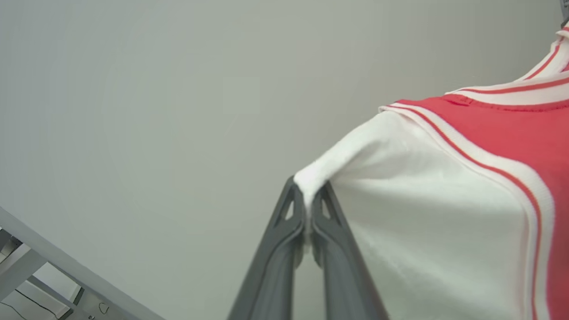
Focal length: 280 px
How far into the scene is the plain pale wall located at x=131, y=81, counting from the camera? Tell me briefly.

366 millimetres, roughly.

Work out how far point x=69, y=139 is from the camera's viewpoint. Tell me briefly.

It's 363 millimetres away.

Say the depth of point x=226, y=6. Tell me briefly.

Somewhere near 379 millimetres.

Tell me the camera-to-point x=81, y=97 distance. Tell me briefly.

Around 356 millimetres.

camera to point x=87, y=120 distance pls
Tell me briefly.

Somewhere near 363 millimetres.

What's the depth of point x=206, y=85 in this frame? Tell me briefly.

I'd estimate 394 millimetres.

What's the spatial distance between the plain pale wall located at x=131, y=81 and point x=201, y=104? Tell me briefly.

About 91 millimetres.

